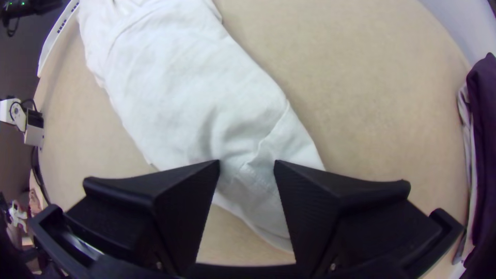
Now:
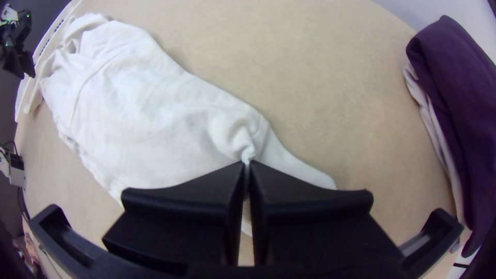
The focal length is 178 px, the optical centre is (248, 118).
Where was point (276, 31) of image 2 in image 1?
[375, 27]
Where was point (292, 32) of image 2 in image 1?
[386, 32]
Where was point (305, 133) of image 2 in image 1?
[397, 126]
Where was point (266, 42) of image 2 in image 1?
[369, 35]
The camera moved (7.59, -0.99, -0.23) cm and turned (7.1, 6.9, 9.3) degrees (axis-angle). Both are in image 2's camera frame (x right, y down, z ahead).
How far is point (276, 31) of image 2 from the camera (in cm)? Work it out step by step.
Match in image 1: (375, 27)
Lens distortion: too large to triangulate
Depth ≈ 17.0 cm
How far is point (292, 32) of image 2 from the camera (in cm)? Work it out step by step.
Match in image 1: (386, 32)
Lens distortion: too large to triangulate
Depth ≈ 16.9 cm
